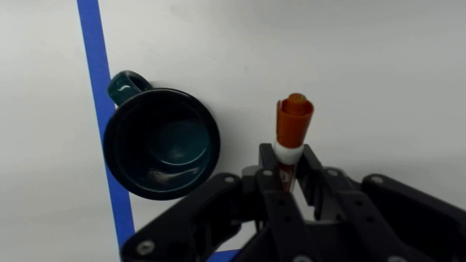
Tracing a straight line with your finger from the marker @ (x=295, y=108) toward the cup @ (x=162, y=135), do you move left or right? left
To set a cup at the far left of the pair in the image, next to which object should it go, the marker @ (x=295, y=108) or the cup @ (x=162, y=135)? the cup
